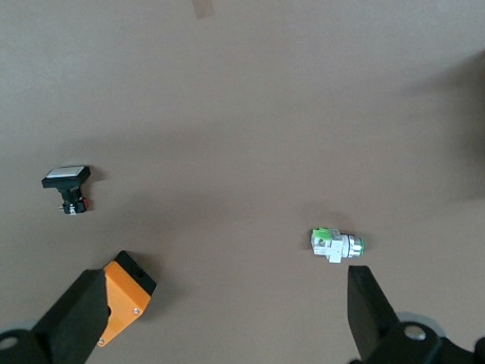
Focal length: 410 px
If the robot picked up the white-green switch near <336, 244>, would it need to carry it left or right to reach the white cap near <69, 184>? Left
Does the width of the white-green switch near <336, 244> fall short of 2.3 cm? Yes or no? No
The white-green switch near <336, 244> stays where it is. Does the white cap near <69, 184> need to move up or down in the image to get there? Down
